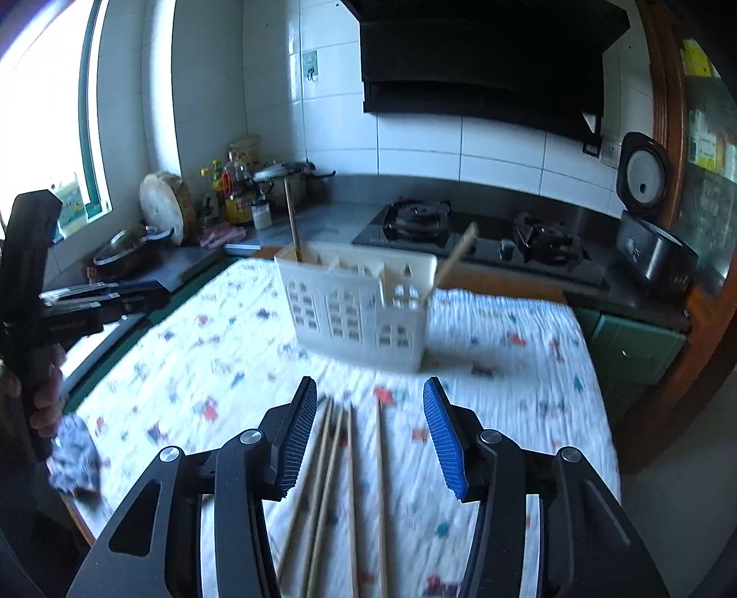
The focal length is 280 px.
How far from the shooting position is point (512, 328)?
43.2cm

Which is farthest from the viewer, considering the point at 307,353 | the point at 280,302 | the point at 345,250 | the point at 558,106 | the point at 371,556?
the point at 558,106

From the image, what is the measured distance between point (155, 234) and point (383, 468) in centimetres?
102.4

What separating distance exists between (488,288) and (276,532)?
1.808ft

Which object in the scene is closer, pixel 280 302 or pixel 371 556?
pixel 371 556

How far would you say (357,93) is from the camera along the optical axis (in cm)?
87.4

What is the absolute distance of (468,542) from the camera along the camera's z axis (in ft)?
0.610

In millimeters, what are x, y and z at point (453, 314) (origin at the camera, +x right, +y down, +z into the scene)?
(147, 3, 468)

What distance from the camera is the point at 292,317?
1.274 ft

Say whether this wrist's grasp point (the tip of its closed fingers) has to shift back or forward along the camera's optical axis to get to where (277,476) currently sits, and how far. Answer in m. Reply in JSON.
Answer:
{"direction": "back", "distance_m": 0.062}

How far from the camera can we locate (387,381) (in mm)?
360

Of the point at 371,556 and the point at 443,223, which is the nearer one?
the point at 371,556

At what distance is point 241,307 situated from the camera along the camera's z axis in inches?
20.20

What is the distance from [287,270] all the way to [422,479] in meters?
0.283

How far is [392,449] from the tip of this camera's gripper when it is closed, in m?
0.186

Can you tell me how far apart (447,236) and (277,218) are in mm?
632

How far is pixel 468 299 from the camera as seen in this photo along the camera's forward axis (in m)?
0.505

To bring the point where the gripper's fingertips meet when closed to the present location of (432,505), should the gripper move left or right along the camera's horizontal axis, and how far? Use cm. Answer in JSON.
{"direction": "right", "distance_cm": 6.2}

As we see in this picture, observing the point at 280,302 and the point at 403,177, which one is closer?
the point at 280,302

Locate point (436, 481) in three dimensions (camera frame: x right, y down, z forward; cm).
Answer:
(6.9, 17.0, 24.4)

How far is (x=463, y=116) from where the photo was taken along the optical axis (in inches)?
32.28

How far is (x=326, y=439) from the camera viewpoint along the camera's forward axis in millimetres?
286

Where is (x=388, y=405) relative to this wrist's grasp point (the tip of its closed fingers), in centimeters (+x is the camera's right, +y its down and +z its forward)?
(2.4, 7.4, 19.9)

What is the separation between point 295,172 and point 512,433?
3.565 feet

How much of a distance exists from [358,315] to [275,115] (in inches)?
47.31

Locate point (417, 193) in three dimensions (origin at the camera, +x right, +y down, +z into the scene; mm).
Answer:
(196, -474, 1042)

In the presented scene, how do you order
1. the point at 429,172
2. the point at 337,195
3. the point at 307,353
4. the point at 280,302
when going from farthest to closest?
1. the point at 337,195
2. the point at 429,172
3. the point at 280,302
4. the point at 307,353
